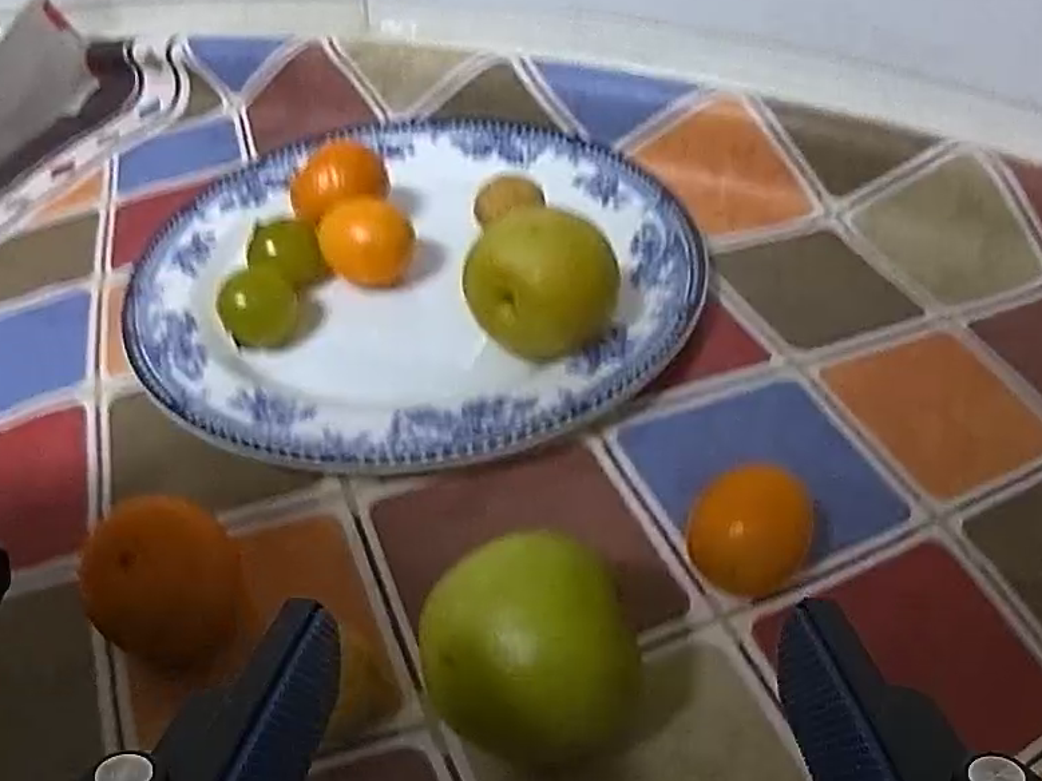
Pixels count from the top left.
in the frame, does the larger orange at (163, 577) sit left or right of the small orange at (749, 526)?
left
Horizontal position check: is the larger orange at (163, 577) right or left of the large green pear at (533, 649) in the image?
left
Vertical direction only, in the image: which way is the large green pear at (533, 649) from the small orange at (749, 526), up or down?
down
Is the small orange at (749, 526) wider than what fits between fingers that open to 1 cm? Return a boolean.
true
